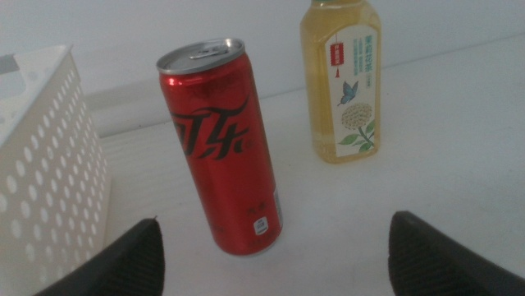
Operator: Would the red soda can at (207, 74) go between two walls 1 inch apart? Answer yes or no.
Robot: No
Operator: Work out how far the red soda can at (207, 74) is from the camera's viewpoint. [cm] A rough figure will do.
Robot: 20 centimetres
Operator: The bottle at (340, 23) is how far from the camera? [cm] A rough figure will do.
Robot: 29 centimetres
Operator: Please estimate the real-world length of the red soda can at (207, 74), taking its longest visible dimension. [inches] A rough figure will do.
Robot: 6 inches
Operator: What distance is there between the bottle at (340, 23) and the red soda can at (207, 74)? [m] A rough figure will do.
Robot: 0.14 metres
